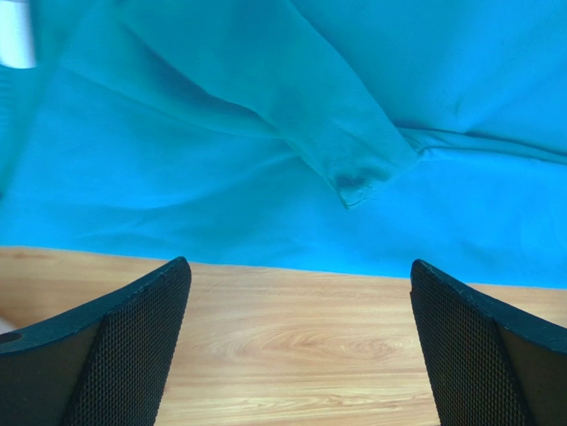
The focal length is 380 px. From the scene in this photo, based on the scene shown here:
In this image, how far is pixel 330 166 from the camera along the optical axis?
7.92 inches

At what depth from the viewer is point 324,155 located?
19.8 cm

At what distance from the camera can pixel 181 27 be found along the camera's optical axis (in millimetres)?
165

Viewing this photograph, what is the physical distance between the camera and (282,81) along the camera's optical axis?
18.1 cm

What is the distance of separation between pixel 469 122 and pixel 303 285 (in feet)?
0.502

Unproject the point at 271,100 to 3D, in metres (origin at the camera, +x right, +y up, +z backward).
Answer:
(-0.005, 0.053, -0.184)

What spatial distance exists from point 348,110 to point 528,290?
27.8 cm

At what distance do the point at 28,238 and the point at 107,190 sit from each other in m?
0.052

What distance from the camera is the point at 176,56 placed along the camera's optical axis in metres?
0.170

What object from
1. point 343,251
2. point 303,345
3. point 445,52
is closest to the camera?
point 445,52

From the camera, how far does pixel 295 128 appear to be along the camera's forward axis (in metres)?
0.191

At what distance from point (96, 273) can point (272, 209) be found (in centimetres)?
11.3

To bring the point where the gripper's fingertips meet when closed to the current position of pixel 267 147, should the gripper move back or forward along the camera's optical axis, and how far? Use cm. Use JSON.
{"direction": "forward", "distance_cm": 5.7}

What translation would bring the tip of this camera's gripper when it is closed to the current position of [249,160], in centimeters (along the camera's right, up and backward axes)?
(-2.4, 4.9, -6.1)

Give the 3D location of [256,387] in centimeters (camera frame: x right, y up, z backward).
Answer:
(-2.4, -15.5, -34.1)

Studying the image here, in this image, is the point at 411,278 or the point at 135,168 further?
the point at 135,168

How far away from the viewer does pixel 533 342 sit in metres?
0.070

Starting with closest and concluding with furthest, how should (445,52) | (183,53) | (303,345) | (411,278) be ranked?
(411,278) < (183,53) < (445,52) < (303,345)

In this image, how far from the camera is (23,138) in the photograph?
0.588 ft

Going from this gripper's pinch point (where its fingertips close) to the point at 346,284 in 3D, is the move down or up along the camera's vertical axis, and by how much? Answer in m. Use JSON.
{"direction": "down", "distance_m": 0.033}

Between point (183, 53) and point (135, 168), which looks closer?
point (183, 53)

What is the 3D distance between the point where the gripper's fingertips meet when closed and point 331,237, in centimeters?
10.6

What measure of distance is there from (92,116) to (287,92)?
91mm

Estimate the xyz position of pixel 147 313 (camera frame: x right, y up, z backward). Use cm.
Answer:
(-3.8, -2.8, -10.9)

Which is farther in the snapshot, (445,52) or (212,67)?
(445,52)

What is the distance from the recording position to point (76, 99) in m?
0.174

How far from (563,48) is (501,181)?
8.6 cm
